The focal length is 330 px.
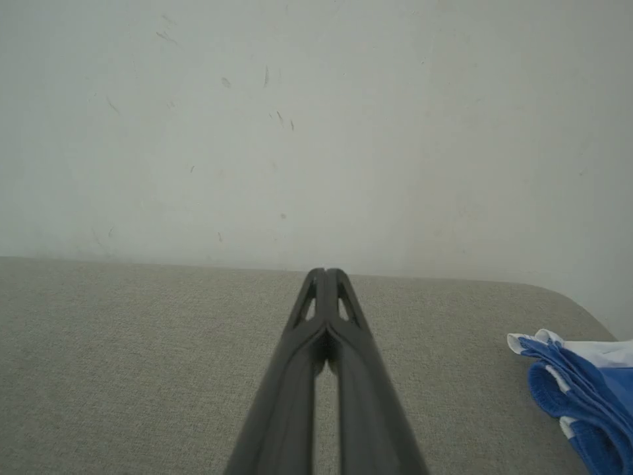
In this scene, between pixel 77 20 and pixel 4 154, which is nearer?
pixel 77 20

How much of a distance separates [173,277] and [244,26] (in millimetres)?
363

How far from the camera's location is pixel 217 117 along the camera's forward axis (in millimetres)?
505

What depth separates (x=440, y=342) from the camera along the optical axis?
13.09 inches

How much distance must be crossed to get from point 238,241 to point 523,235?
492mm

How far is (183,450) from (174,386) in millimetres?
61

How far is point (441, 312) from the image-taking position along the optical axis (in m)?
0.380

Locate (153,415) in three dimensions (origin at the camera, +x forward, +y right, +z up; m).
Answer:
(0.259, -0.129, -0.142)

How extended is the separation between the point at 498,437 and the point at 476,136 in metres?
0.390

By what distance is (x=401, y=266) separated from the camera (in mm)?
576

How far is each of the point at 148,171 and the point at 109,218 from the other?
13.9cm

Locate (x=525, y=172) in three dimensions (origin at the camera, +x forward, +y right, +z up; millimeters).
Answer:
(478, 318, 99)

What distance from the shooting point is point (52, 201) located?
619 mm

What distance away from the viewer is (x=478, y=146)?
47.2cm

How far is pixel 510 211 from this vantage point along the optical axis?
0.506m

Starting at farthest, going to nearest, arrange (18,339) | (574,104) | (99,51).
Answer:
(99,51) > (574,104) > (18,339)

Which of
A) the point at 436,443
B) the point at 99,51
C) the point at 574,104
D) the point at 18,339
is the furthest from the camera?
the point at 99,51

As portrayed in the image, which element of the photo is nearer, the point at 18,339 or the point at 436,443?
the point at 436,443

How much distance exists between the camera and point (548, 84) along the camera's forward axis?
425 millimetres

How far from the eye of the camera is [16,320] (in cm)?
36.7

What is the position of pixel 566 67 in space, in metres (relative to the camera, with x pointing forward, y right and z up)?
(0.413, 0.337, 0.230)

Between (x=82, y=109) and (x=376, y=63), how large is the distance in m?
0.472

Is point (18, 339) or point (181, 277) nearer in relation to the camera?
point (18, 339)
